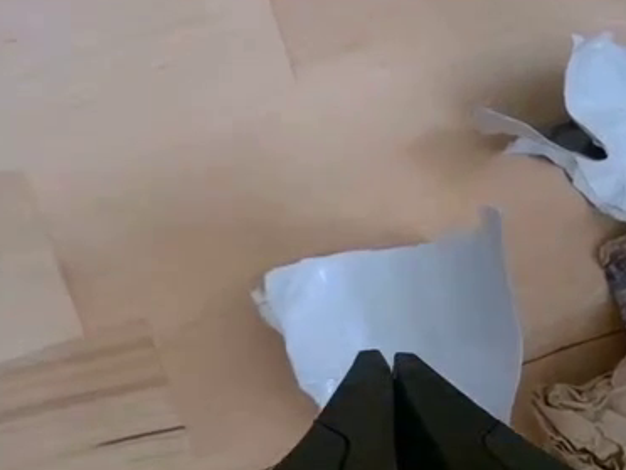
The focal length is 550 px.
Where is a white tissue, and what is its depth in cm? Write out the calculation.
Pixel: (408, 320)
Edges: (295, 371), (515, 310)
Apparent span = √((515 − 295)² + (371 − 310)²) = 228 px
Actual span ≈ 6.8 cm
Distance from the camera = focal length × actual span / apparent span = 550 × 6.8 / 228 = 16.4 cm
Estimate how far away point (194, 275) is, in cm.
15.0
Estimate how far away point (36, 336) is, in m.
0.143
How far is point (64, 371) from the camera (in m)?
0.145
